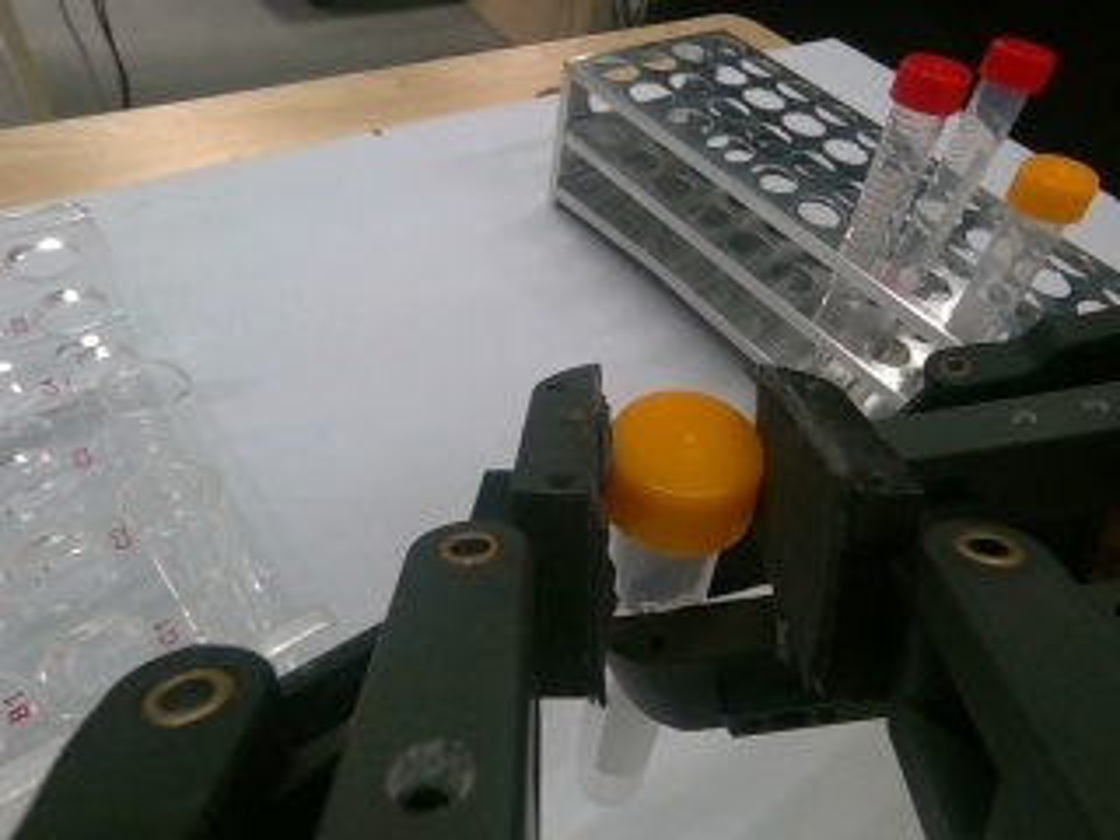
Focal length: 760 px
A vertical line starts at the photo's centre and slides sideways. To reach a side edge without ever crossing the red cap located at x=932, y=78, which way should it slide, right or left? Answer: Left
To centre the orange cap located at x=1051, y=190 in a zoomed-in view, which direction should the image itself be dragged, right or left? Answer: Left
